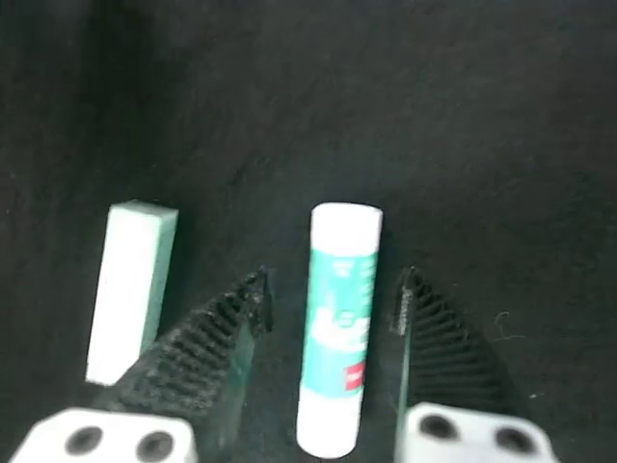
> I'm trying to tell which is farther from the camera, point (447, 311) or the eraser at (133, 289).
The eraser at (133, 289).
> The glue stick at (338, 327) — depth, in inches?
Approx. 5.2 inches.
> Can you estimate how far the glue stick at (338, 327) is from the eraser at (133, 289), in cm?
Approx. 6.7 centimetres.
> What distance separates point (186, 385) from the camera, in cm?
Approx. 9.1 centimetres.
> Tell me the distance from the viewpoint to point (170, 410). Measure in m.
Approx. 0.084 metres.
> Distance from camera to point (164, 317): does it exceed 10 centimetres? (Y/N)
Y.
